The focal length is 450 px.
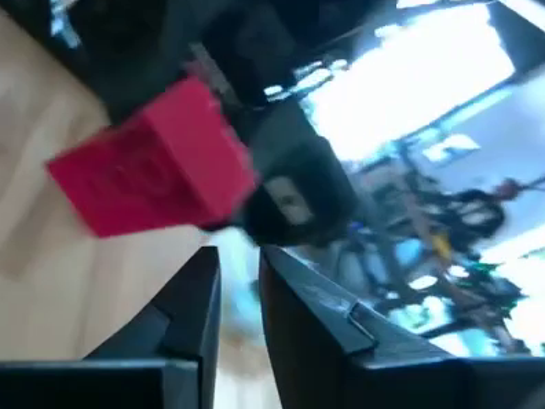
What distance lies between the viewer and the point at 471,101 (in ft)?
13.48

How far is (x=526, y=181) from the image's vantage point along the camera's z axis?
3965 millimetres

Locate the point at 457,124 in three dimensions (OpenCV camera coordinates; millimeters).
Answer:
(1586, -699, 4146)

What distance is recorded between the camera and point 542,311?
144.67 inches

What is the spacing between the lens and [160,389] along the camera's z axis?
35 millimetres

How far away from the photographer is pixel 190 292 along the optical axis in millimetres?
79

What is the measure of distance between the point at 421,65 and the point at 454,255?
169.2 centimetres

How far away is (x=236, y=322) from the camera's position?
0.49m

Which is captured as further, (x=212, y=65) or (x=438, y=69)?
(x=438, y=69)

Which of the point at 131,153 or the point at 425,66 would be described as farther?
the point at 425,66

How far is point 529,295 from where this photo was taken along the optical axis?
3.72 m

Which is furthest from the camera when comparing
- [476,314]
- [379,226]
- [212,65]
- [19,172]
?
[379,226]

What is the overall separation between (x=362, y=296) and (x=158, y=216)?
12.177 ft

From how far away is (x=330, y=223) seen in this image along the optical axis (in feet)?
0.70

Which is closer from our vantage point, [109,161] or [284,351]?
[284,351]

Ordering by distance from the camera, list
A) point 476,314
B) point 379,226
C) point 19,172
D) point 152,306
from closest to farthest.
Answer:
point 152,306 → point 19,172 → point 476,314 → point 379,226

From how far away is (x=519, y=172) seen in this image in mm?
4002

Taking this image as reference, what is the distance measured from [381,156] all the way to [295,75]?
13.699 ft

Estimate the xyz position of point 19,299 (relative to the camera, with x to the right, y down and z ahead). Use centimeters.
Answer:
(-17.8, 6.8, 29.5)

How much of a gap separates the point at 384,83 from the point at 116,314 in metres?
4.20

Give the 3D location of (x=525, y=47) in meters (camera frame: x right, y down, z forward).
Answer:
(2.096, -1.323, 4.055)

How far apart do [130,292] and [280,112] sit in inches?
10.93

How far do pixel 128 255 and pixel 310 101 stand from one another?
294mm
